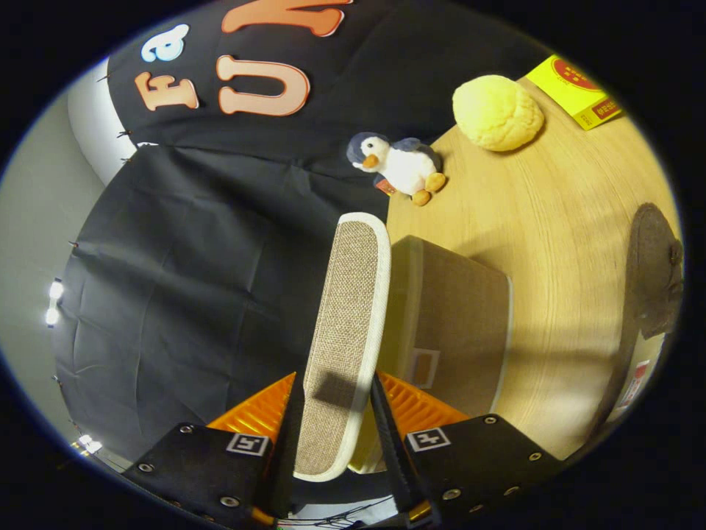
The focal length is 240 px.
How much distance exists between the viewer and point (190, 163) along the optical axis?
2.843 feet

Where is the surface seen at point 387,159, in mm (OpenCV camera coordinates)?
(76, -257, 467)

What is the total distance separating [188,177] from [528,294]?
1.24 metres

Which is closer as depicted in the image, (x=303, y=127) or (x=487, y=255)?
(x=487, y=255)

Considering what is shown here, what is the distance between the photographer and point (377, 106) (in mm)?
544

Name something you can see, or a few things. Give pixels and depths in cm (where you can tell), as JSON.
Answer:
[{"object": "yellow carton", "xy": [581, 92]}, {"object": "dark brown shoe", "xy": [654, 268]}, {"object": "plush penguin", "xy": [398, 165], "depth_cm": 46.9}, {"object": "round yellow cushion", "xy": [496, 112]}, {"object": "pale wooden table", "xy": [562, 221]}]

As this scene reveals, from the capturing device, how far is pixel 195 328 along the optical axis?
716mm

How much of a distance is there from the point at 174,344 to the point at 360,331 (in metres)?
0.90

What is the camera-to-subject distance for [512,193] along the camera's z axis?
0.30m

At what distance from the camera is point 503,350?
0.753ft

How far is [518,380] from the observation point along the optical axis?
0.679 ft

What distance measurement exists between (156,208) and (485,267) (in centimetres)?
119.3

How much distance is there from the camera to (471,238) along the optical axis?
0.38m

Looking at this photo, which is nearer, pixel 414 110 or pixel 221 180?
pixel 414 110

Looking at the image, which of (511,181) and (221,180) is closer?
(511,181)

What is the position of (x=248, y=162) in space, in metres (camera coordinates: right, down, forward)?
(-0.444, -0.520, 0.894)

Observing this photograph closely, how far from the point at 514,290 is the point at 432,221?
272 millimetres

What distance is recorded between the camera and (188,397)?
0.61 metres
